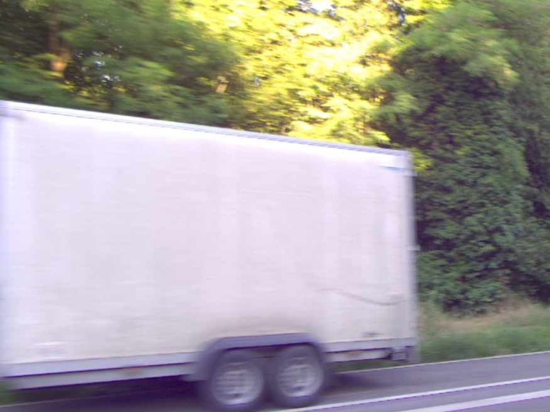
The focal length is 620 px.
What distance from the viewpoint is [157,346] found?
5.94m

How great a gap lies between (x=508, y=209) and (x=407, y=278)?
1026 centimetres

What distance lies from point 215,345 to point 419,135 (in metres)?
13.3

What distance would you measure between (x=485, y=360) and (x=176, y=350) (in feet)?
17.0

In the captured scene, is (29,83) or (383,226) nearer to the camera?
(383,226)

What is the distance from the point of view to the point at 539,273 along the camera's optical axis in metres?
18.7

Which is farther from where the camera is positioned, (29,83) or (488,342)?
(29,83)

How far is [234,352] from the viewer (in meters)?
6.17

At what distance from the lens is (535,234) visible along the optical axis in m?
18.3

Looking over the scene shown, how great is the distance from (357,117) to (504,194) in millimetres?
4590

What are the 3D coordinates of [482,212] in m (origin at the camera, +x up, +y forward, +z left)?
(-0.18, 16.57, -5.70)

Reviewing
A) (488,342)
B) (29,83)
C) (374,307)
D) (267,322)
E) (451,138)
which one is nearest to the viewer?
(267,322)

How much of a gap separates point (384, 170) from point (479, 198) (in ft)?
33.4

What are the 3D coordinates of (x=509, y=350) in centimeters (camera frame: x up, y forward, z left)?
(-236, 1012, -399)

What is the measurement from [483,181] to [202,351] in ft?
40.8

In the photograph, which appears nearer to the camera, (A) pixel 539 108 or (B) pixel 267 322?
(B) pixel 267 322

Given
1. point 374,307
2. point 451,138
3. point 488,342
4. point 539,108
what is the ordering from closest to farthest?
point 374,307 < point 488,342 < point 451,138 < point 539,108

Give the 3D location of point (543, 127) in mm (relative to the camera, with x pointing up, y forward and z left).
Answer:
(2405, 19422, -8626)

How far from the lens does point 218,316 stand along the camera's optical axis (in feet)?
20.6

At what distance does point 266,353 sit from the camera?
21.1ft

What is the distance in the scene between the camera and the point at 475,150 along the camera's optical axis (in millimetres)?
16999

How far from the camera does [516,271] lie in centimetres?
1852

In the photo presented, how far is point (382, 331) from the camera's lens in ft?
23.5
